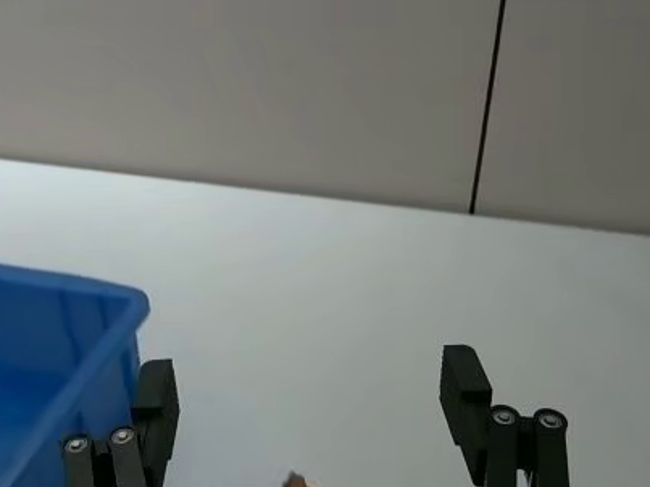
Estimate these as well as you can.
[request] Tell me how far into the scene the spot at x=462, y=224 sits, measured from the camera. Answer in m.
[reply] around 0.558 m
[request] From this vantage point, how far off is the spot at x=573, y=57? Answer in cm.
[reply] around 49.3 cm
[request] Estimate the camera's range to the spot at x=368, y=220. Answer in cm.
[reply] around 56.0 cm
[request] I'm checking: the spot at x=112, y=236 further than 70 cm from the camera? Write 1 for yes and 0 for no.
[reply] 0
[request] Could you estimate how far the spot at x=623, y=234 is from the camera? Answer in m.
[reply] around 0.556 m
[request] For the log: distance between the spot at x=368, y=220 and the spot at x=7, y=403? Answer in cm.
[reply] around 31.8 cm
